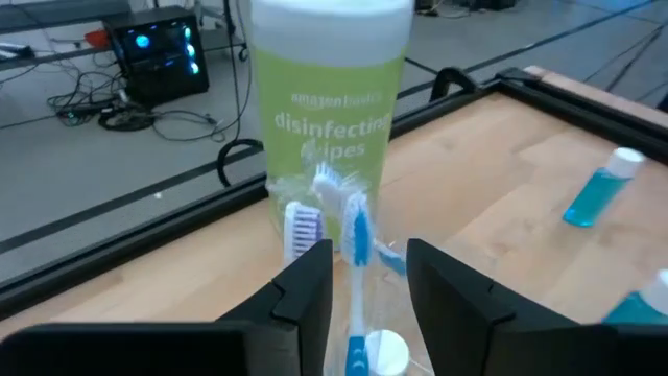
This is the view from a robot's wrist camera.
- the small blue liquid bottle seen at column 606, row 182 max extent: 9.2 centimetres
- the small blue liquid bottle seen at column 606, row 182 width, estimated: 2.7 centimetres
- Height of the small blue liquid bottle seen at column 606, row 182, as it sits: 8.8 centimetres
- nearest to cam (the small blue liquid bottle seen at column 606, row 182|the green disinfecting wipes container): the green disinfecting wipes container
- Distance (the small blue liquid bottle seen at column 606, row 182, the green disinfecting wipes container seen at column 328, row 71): 30.3 centimetres
